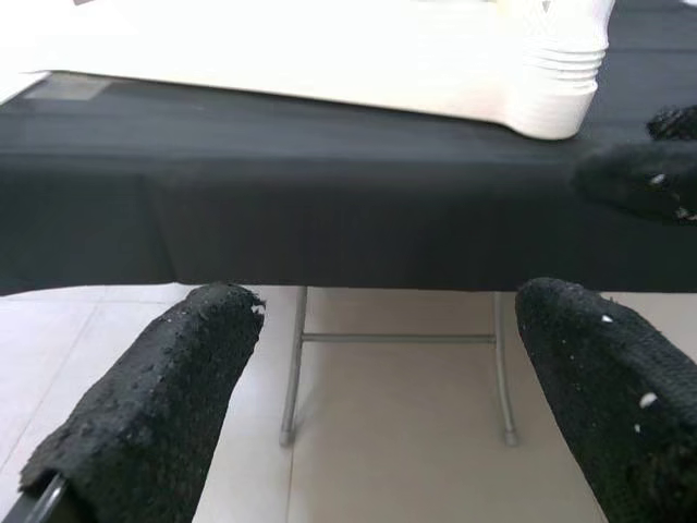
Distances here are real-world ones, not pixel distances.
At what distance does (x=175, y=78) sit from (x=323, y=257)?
194 mm

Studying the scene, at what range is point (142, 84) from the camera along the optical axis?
36.4cm

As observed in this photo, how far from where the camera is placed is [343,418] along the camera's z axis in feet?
2.646

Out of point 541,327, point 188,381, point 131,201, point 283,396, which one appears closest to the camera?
point 188,381

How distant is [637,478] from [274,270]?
29.1 centimetres

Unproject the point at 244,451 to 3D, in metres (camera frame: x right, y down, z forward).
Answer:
(-0.188, 0.334, 0.770)

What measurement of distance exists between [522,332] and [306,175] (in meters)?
0.214

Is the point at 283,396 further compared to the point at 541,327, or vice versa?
the point at 283,396

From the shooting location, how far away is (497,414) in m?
0.812

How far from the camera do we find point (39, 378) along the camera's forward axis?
0.839 meters

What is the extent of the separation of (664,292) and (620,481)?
0.345m

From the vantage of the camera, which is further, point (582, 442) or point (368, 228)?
point (368, 228)

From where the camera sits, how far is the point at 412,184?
0.945 ft

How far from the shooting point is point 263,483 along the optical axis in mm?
742

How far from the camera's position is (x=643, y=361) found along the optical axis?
0.065 metres

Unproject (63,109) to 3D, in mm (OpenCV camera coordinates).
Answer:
(-215, -113, 328)

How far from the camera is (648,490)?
0.199 feet

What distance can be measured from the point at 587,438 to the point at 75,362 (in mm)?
994

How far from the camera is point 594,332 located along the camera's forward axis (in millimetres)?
75

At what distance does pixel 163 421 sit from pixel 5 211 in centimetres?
32.3

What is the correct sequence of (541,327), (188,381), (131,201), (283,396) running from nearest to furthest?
(188,381) < (541,327) < (131,201) < (283,396)

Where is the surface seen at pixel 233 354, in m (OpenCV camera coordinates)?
(-0.024, 0.019, 0.088)
